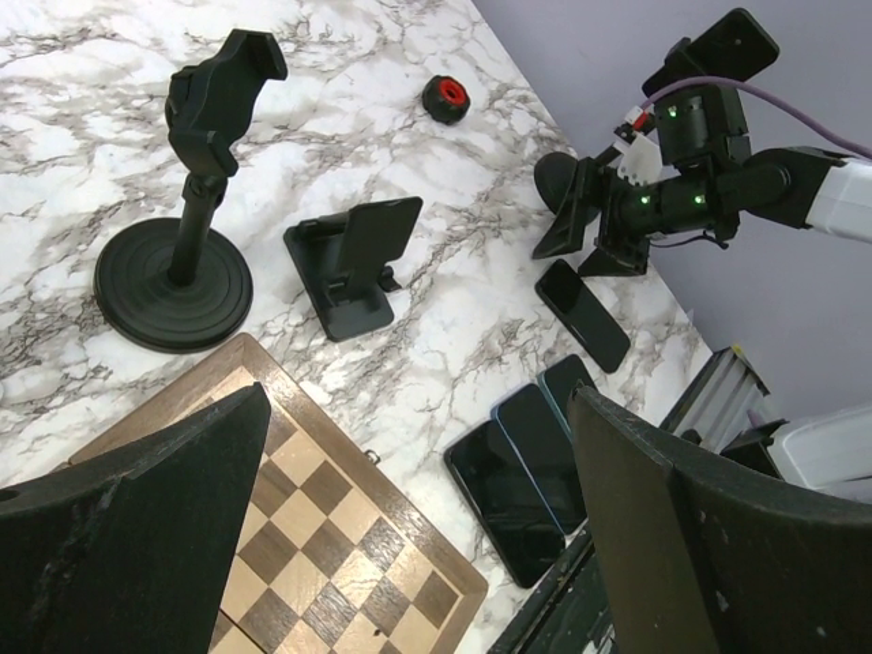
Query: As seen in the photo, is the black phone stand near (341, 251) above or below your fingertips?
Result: The black phone stand near (341, 251) appears above the fingertips in the photo.
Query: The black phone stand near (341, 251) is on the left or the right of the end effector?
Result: Compared with the jaws, the black phone stand near (341, 251) is off to the left.
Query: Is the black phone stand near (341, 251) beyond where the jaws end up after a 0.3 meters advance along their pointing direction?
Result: no
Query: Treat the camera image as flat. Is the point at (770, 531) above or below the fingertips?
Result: The point at (770, 531) appears below the fingertips in the camera image.
